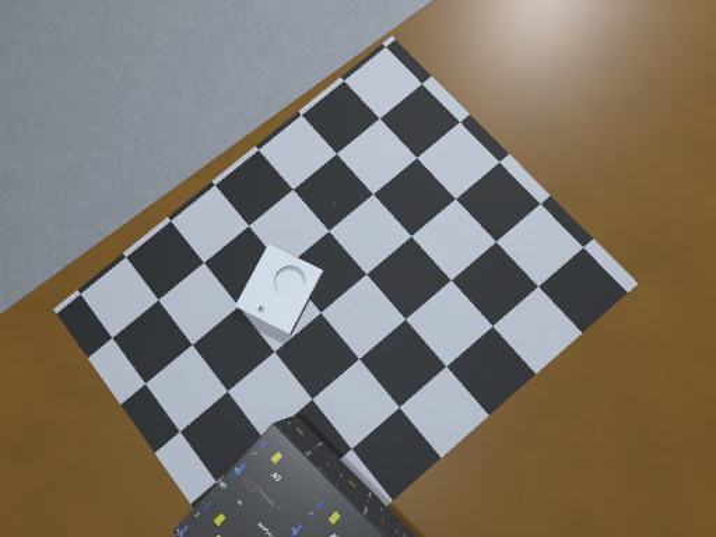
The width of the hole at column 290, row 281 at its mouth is 0.030 meters.
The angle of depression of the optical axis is 78°.
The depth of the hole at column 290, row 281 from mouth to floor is 0.004 meters.
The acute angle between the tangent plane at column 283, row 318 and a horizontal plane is 0°.
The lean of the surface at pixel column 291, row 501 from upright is 90°.
